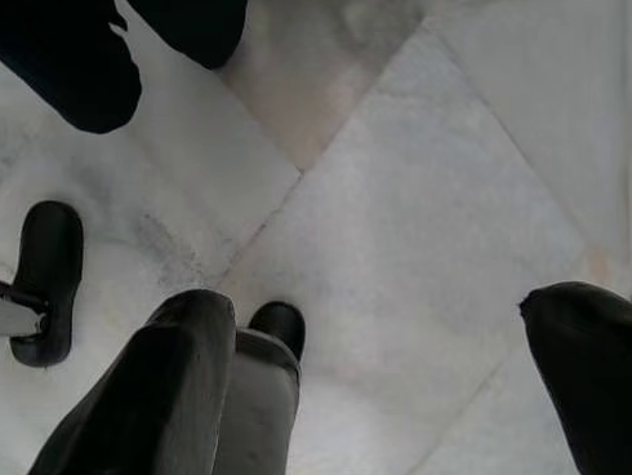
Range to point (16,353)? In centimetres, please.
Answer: Around 55.5 centimeters.
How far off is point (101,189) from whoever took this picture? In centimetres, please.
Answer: Roughly 56.5 centimeters.
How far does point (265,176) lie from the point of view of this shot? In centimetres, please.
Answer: It's 56.7 centimeters away.
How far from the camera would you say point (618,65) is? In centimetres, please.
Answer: Close to 56.6 centimeters.
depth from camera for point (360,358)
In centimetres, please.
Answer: About 58.3 centimeters from the camera.
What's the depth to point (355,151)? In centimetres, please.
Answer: The camera is 56.7 centimeters from point (355,151).
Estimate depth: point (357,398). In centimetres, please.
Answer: The depth is 58.6 centimeters.
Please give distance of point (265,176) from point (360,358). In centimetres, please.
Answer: Approximately 22.9 centimeters.
